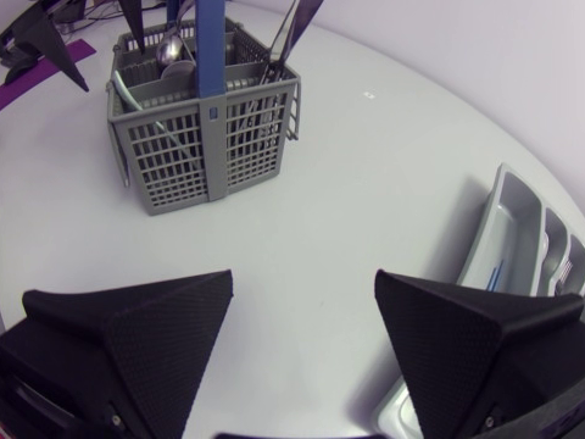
the basket at pixel (202, 134) depth value = 192 millimeters
lens-to-spot at (190, 42) distance = 254 millimeters
sensor-to-organizer at pixel (501, 232) distance = 297 millimeters
camera depth of the spot at (489, 142) = 437 millimeters
depth margin the spot at (135, 279) over the spot at (512, 368) = 175 millimeters
distance to the spot at (494, 149) minus distance to the spot at (378, 226) = 147 millimeters
the spot at (262, 392) distance from viewpoint = 176 millimeters
